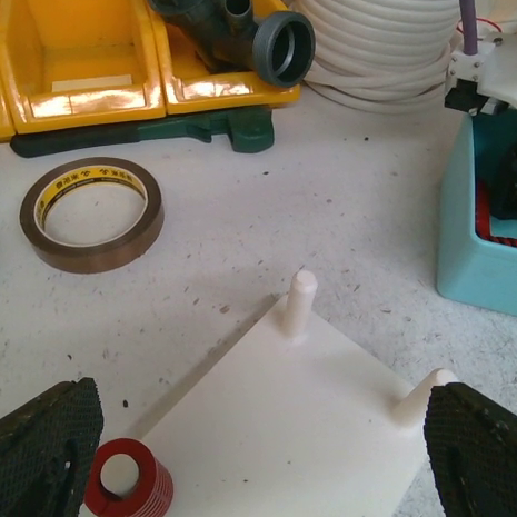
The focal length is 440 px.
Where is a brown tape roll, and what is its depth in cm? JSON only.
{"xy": [116, 252], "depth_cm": 29.3}
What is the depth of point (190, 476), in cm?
22.0
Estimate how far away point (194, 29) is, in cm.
36.6
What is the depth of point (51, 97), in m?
0.35
